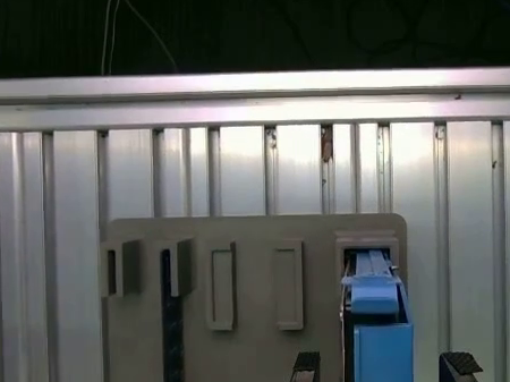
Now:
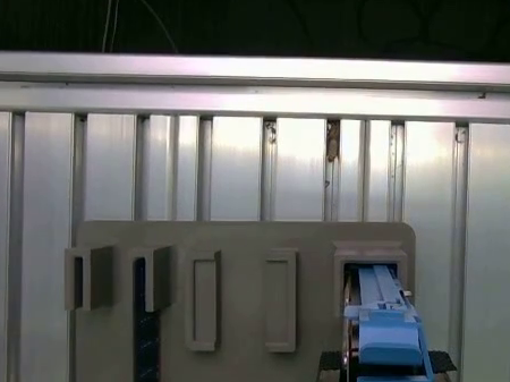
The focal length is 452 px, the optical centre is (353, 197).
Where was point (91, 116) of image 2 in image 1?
[111, 132]
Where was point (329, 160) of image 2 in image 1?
[324, 161]
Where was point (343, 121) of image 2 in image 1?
[335, 126]
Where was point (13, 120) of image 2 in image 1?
[42, 139]
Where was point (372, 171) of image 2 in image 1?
[363, 169]
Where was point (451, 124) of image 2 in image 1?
[431, 123]
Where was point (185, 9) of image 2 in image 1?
[180, 22]
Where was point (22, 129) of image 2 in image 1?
[50, 146]
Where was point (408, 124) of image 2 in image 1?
[393, 125]
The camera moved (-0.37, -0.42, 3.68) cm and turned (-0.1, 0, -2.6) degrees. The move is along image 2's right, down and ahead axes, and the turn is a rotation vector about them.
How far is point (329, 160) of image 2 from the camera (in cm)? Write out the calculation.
Same point in image 1: (324, 161)
Lens distortion: small
With the camera's turn undone = (324, 161) rotated by (0.1, 0, 2.6) degrees = (326, 159)
Shift in x = 326 - 329 = -3 px, too small to triangulate
Estimated depth: about 28.6 cm
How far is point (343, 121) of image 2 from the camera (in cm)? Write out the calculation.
Same point in image 1: (335, 126)
Lens distortion: small
With the camera's turn undone = (335, 126) rotated by (0.1, 0, 2.6) degrees = (338, 124)
Shift in x = 338 - 343 = -5 px, too small to triangulate
Estimated depth: about 28.3 cm
